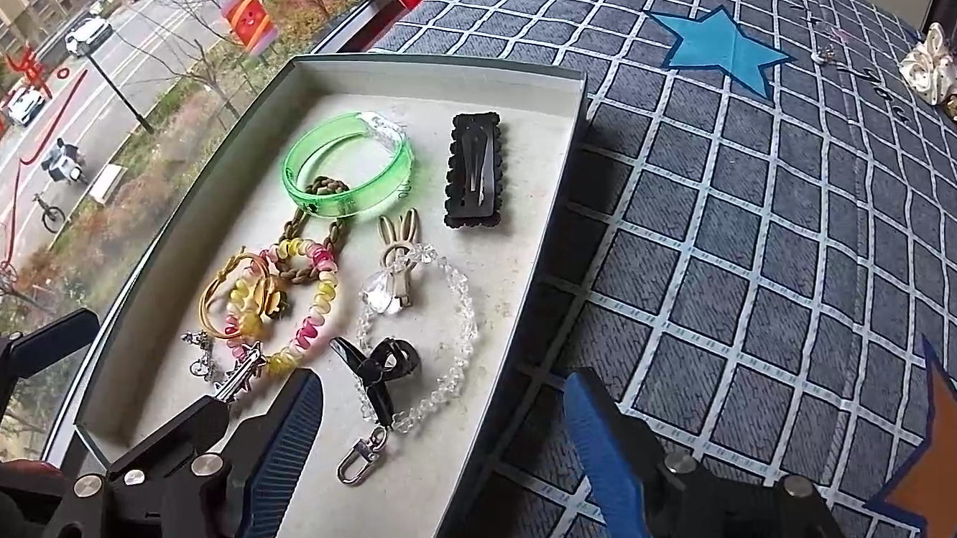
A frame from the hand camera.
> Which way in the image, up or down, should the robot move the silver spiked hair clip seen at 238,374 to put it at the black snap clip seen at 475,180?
up
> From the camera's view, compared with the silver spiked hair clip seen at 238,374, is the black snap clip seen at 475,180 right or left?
right
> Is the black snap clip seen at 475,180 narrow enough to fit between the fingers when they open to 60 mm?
yes
